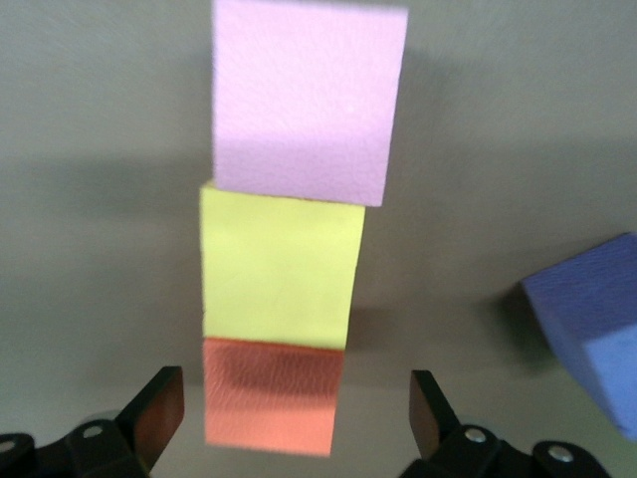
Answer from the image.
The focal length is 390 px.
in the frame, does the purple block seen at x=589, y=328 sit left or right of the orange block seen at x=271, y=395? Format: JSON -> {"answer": "right"}
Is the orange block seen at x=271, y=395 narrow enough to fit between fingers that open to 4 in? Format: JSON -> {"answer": true}
